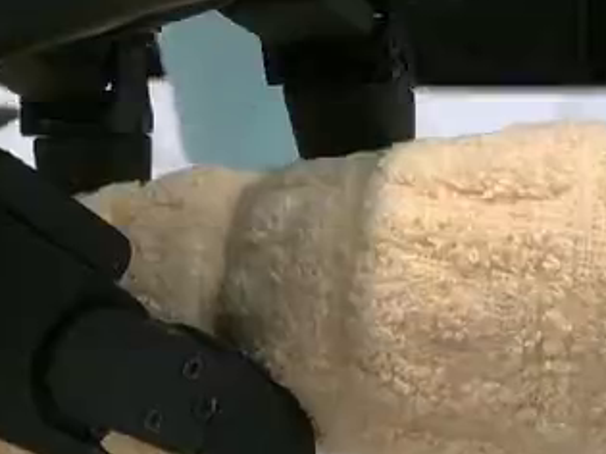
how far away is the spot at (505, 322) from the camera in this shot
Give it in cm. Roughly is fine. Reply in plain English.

Relative to the camera, the spot at (505, 322) sits at a depth of 11 centimeters.

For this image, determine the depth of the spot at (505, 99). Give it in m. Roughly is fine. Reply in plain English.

Relative to the camera, the spot at (505, 99) sits at a depth of 0.45 meters.

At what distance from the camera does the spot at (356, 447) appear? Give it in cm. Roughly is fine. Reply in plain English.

The camera sees the spot at (356, 447) at a depth of 12 centimeters.

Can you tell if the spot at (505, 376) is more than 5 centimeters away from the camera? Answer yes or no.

Yes.

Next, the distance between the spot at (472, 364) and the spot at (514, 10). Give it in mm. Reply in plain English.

The estimated distance from the spot at (514, 10) to the spot at (472, 364) is 768 millimeters.

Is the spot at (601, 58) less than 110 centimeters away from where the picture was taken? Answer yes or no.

Yes.

